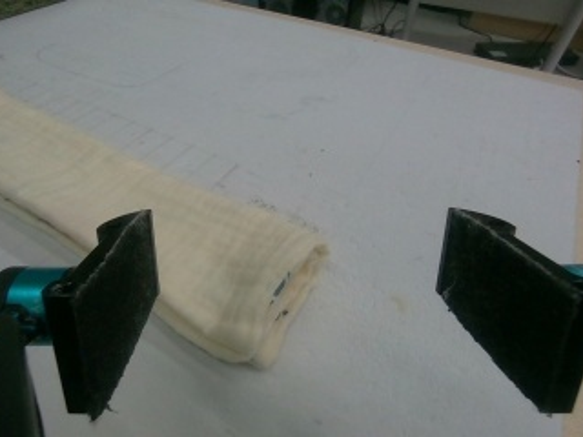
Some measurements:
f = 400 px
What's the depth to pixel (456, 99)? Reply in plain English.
Measured from the camera, pixel (456, 99) is 35.1 cm away.
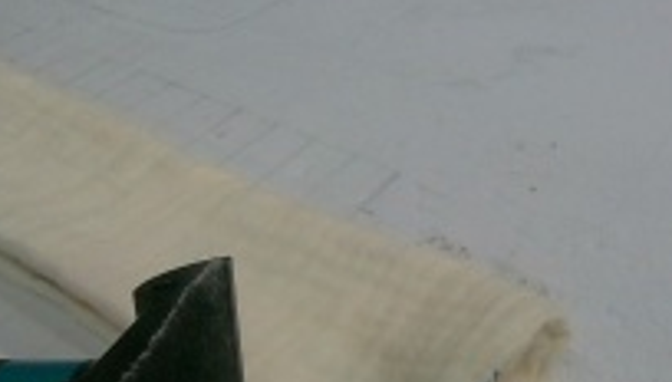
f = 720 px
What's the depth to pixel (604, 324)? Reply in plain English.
Measured from the camera, pixel (604, 324) is 20.0 cm away.
